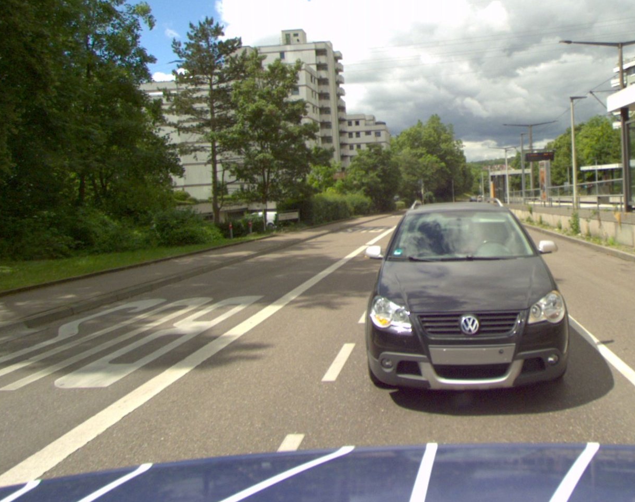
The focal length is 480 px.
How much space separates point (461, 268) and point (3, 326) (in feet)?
21.5

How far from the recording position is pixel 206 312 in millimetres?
8447

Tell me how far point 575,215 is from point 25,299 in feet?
48.4

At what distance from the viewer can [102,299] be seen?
375 inches

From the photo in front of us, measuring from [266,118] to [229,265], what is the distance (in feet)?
54.0

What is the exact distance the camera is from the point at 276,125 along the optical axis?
25.3 metres

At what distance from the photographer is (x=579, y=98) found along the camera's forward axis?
579 inches

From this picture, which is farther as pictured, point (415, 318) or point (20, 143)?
point (20, 143)

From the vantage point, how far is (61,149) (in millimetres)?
17379

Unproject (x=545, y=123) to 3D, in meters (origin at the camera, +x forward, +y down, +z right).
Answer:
(49.38, -14.56, 26.21)

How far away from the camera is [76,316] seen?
848cm

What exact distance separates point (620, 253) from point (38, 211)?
19318 mm

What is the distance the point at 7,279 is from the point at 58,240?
24.2 ft

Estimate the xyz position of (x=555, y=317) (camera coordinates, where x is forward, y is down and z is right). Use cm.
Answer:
(329, 51, 178)

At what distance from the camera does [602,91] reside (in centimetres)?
2219

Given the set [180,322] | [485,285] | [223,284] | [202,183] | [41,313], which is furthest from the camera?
[202,183]

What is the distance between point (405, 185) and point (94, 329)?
2206 inches

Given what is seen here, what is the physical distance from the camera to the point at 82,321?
8560 millimetres

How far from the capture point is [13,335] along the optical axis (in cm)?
745

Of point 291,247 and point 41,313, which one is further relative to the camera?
point 291,247

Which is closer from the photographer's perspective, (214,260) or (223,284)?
(223,284)

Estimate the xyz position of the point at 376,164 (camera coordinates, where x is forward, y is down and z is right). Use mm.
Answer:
(49772, -9090, 6612)

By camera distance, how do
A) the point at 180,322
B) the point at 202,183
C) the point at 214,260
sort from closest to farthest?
1. the point at 180,322
2. the point at 214,260
3. the point at 202,183
